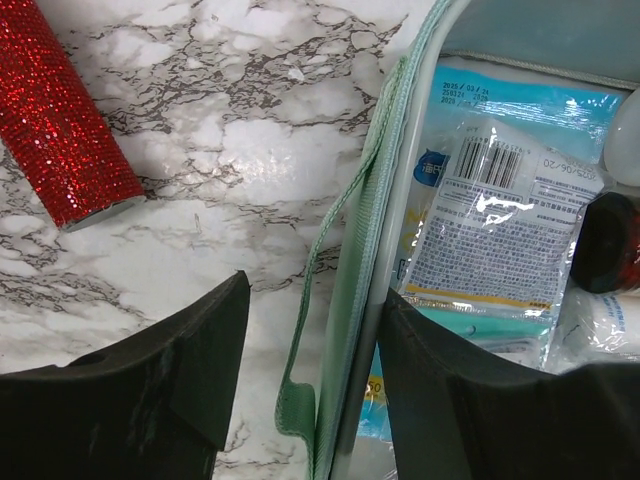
Is the point at (97, 41) nearer the camera than the point at (435, 264), or is it the reverse?
=> The point at (435, 264)
Is the point at (460, 289) nearer the camera than the point at (349, 126), or is it the reverse?
=> The point at (460, 289)
Is the point at (154, 165) nearer the camera than the point at (472, 203), or is it the reverse?
=> The point at (472, 203)
Estimate the camera's range to the point at (202, 137). Measure in centimetres.
=> Around 19.1 centimetres
